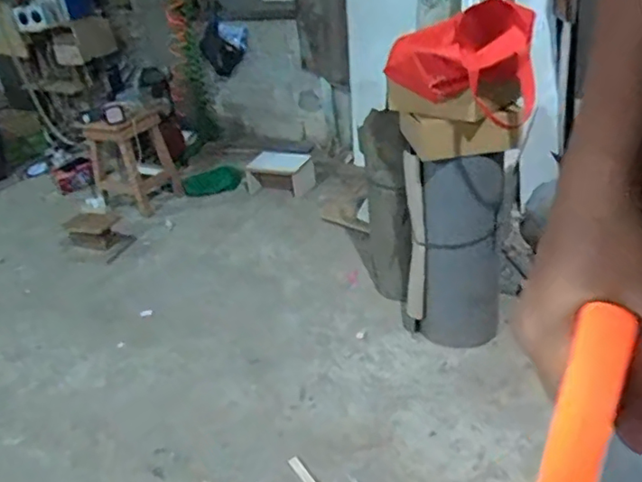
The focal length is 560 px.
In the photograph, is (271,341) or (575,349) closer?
(575,349)

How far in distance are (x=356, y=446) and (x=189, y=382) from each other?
54.5 centimetres

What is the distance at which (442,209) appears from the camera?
4.972ft

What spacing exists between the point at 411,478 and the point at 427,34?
1.103 m

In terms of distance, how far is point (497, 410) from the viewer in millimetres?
1489

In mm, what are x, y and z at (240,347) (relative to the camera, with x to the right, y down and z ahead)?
(-255, 336, 1801)

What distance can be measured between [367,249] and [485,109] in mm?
708

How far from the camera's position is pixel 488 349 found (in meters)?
1.676

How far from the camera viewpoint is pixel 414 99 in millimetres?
1433

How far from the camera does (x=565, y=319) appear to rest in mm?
277

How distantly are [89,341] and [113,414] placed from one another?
0.363 meters

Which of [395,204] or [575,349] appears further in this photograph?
[395,204]

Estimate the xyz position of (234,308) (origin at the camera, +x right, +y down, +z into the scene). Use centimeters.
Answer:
(-30.6, 23.5, 199.3)

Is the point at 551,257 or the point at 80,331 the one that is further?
the point at 80,331

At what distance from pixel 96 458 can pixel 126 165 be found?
56.42 inches

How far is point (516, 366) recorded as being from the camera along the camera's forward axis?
1.597m

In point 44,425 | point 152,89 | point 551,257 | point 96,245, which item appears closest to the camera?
point 551,257

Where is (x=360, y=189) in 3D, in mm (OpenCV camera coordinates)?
(189, -251, 2710)

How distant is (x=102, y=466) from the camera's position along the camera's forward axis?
1.461 meters

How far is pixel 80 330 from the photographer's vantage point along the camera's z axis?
6.318 feet

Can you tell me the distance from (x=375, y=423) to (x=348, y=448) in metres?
0.102

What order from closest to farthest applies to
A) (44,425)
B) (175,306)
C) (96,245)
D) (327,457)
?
(327,457) → (44,425) → (175,306) → (96,245)

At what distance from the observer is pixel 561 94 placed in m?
2.017
